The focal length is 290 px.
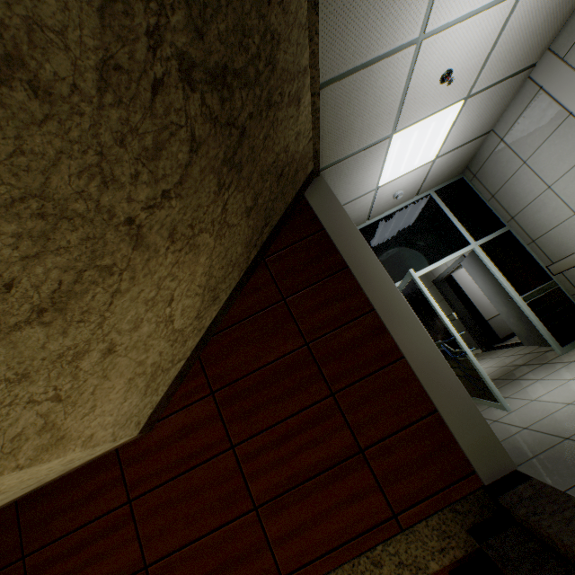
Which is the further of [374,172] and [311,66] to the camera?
[374,172]

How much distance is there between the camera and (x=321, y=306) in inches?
112

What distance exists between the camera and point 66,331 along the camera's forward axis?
4.44 ft

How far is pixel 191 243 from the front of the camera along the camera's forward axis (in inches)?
73.4

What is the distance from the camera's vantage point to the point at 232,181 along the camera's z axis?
1.93 m

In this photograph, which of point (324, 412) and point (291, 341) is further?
point (291, 341)

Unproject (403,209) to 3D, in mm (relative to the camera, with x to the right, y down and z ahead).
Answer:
(2117, -1414, 5230)

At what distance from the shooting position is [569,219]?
3959 millimetres

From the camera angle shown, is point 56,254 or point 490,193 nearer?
point 56,254

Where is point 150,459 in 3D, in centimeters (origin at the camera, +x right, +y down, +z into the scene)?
(-124, 155, 260)

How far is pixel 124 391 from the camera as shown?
1.99 m

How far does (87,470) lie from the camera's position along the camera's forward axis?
8.63 feet

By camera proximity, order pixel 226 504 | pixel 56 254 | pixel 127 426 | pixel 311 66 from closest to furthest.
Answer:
pixel 56 254 → pixel 311 66 → pixel 127 426 → pixel 226 504

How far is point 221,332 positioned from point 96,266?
166 centimetres

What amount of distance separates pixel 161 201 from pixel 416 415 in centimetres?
253

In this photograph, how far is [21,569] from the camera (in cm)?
245

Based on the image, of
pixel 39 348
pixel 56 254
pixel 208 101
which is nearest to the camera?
pixel 56 254

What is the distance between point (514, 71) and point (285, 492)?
16.8ft

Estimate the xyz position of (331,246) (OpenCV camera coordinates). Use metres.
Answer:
(0.47, -0.43, 3.02)

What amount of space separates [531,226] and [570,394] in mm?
2763

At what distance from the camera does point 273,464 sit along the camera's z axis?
2477 millimetres

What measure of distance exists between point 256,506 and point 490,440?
6.54 ft

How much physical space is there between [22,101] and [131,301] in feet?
3.33
